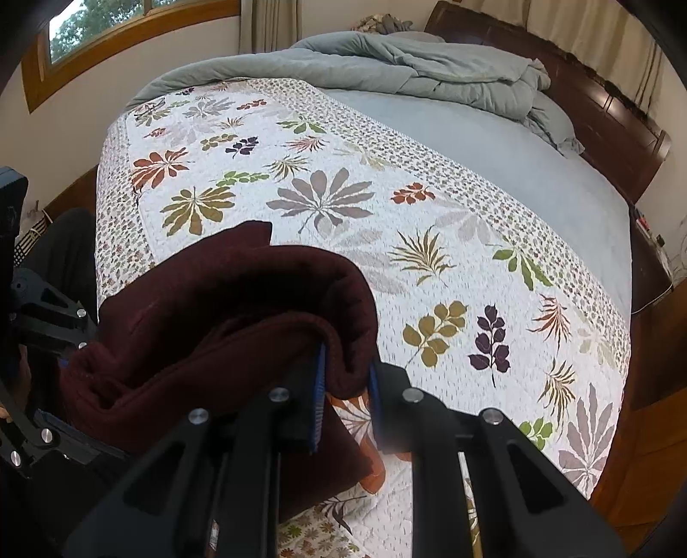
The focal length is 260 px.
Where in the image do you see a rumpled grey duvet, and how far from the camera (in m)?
(429, 72), 0.743 m

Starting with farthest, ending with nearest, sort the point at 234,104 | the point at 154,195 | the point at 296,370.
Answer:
the point at 234,104
the point at 154,195
the point at 296,370

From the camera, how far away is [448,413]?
0.219 ft

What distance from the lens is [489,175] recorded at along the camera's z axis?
0.535 metres

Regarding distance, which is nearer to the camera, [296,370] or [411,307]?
[296,370]

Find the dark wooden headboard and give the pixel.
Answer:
[601, 112]

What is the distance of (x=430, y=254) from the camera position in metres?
0.360

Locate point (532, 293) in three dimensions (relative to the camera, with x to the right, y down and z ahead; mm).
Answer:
(292, 18, 335)

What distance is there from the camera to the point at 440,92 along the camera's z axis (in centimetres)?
79.0

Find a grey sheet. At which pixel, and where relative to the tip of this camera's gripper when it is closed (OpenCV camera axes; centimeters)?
(515, 171), offset (47.5, -34.4, 44.5)

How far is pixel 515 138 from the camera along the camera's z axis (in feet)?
2.368

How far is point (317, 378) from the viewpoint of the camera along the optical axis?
0.086 m

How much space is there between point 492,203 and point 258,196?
0.449 metres

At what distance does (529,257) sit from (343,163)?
396 millimetres

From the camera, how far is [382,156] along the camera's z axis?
0.527 metres

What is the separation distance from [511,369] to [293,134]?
63.7 cm

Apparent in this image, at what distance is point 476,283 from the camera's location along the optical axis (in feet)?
1.104

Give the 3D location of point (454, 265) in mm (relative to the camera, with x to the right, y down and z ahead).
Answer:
(156, -23, 352)

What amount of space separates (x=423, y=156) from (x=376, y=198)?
0.238m

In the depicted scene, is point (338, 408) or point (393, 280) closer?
point (338, 408)
